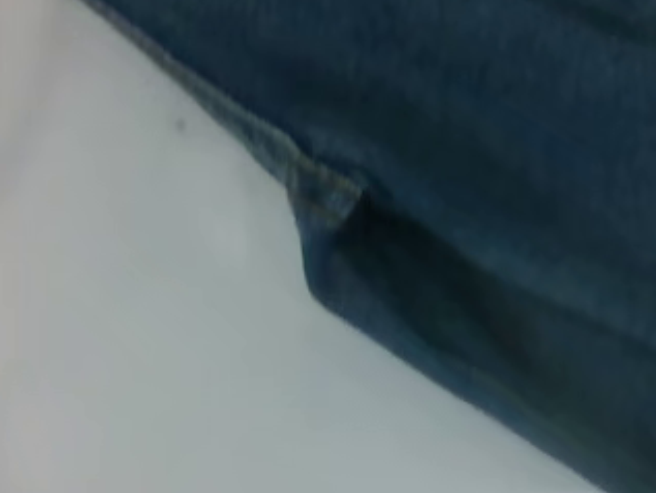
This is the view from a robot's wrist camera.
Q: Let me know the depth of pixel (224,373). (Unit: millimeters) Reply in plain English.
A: Pixel (224,373) lies at roughly 291 mm from the camera.
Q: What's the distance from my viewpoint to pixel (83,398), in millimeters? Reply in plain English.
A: From where the picture was taken, pixel (83,398) is about 296 mm away.
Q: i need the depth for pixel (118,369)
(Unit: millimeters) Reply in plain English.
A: Pixel (118,369) sits 296 mm from the camera.
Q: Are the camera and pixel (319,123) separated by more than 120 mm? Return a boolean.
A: True
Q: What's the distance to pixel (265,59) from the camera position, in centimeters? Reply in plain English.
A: The camera is separated from pixel (265,59) by 27.9 cm.
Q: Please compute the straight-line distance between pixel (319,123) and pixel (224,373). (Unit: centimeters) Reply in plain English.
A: The estimated distance from pixel (224,373) to pixel (319,123) is 6.2 cm.
